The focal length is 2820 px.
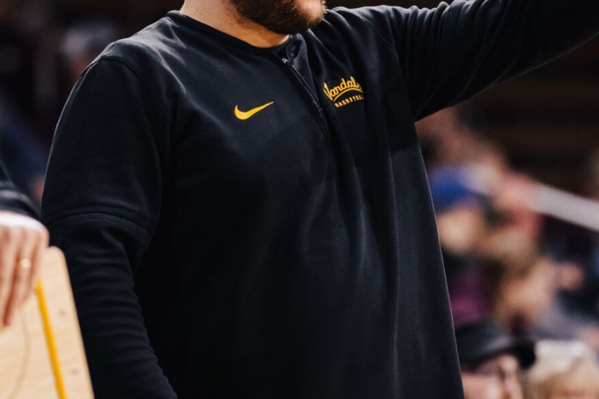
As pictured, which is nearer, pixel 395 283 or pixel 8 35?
pixel 395 283

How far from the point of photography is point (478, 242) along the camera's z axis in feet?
46.3

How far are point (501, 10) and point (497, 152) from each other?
13896 mm

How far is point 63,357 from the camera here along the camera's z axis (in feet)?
10.9

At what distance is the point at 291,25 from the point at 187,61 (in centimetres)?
22

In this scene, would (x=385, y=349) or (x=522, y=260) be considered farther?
(x=522, y=260)

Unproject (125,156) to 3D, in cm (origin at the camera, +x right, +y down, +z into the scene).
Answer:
(-31, -8, 498)

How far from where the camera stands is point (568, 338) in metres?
13.2

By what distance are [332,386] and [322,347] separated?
70 mm

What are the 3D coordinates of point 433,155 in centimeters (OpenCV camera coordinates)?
(81, -26, 1698)

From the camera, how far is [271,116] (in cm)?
519

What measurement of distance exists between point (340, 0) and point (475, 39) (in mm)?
15098

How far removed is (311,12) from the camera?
17.5ft

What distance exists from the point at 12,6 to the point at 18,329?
15.2 metres

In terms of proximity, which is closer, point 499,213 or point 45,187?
point 45,187

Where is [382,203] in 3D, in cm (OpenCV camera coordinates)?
(16, 1, 527)

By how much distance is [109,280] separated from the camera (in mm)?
4813

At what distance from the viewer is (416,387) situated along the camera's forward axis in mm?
5165

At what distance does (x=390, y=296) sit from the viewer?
202 inches

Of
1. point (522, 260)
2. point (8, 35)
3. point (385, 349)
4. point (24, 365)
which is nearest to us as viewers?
point (24, 365)

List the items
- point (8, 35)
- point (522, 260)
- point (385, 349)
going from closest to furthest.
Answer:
point (385, 349) < point (522, 260) < point (8, 35)

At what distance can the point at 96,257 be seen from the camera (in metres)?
4.83

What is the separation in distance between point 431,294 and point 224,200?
1.70 ft
